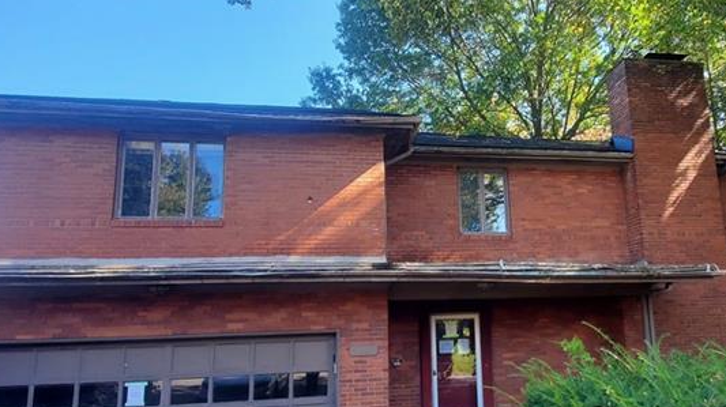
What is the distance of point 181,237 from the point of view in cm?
984

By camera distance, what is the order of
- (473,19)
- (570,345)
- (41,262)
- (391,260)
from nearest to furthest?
(570,345) < (41,262) < (391,260) < (473,19)

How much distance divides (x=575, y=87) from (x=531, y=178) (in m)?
9.73

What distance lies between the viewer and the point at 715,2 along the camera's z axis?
9823 mm

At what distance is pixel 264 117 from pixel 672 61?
9677 millimetres

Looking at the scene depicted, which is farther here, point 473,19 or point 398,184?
point 473,19

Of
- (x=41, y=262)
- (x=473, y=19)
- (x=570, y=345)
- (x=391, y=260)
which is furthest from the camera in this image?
(x=473, y=19)

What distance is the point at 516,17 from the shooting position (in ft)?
65.5

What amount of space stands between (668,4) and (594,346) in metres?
7.31

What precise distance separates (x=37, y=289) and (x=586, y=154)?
1061cm

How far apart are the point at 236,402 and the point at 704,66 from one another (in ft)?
42.6

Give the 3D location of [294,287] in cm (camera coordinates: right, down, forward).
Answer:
(-106, 139, 952)

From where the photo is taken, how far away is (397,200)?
39.0 ft

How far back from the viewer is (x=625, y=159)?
12433mm

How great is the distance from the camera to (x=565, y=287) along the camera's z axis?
1089 cm

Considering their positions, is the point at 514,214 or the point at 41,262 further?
the point at 514,214

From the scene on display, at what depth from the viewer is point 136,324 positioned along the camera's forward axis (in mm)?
9477

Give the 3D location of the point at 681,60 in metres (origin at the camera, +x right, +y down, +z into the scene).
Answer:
(7.66, -3.42, 12.97)

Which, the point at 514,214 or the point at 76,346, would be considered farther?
the point at 514,214

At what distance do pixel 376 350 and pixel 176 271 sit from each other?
346 centimetres

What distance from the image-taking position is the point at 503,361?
11.9m

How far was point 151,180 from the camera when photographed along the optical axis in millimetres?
10181

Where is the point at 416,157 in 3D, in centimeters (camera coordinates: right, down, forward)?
(119, -98, 1206)
